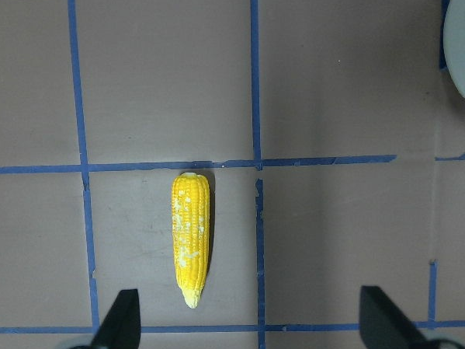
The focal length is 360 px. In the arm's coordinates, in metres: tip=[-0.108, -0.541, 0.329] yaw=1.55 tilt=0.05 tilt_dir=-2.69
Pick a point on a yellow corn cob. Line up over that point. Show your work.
Yellow corn cob: pixel (189, 186)
Going straight down, the gripper lands at: (235, 191)
Offset right in the picture ~ -0.056 m
Offset up in the picture ~ 0.013 m
Picture right, in the arm's axes = (cos(yaw), sin(yaw)) = (cos(1.55), sin(1.55)) = (0.021, 1.000)
Picture up, in the arm's axes = (-sin(yaw), cos(yaw)) = (-1.000, 0.021)
Move = offset right * picture right + offset up * picture up = -0.056 * (0.021, 1.000) + 0.013 * (-1.000, 0.021) = (-0.014, -0.056) m
Goal = tip + move = (-0.108, -0.541) + (-0.014, -0.056) = (-0.122, -0.597) m
Distance to move = sqrt((-0.014)**2 + (-0.056)**2) = 0.058 m
Lined up before the move (within 0.02 m)? 0.058 >= 0.02, so no
